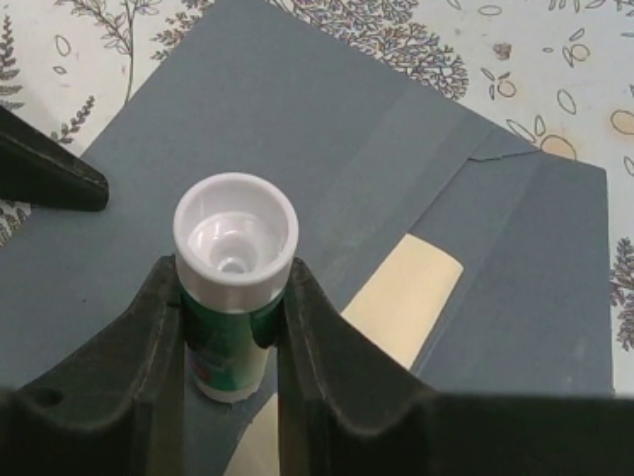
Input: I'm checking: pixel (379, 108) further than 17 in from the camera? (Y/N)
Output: N
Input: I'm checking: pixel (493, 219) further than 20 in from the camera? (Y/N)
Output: N
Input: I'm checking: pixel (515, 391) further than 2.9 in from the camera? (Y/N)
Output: Y
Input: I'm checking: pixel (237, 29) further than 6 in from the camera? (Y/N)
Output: Y
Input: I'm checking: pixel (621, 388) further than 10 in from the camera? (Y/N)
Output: N
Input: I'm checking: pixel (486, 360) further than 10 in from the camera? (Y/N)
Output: N
